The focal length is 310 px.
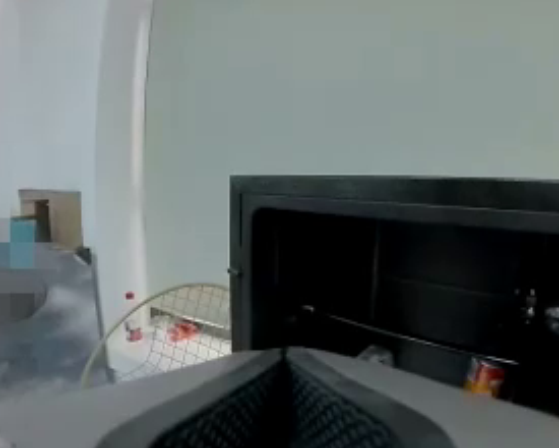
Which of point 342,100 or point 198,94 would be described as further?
point 198,94

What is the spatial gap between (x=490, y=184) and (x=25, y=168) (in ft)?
5.584

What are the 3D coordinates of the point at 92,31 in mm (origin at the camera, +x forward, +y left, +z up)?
(971, 749, 749)

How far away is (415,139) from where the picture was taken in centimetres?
79.6

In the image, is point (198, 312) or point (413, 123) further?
point (198, 312)

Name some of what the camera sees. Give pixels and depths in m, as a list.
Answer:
- soda bottle [480,377]: 0.401 m

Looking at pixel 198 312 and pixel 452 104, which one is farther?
pixel 198 312

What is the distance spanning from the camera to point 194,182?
3.635 ft

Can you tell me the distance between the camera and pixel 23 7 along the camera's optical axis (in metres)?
1.187

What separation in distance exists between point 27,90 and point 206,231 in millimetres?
1173

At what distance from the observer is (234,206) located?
0.346m

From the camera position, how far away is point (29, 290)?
78.1 centimetres

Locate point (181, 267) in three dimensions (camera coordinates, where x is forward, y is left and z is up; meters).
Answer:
(1.174, 0.382, -0.174)

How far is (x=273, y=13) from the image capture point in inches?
35.72

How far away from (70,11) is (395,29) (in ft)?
4.455

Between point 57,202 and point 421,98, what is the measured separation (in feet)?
4.408

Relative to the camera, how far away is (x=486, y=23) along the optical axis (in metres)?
0.667

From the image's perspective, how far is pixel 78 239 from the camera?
1063mm
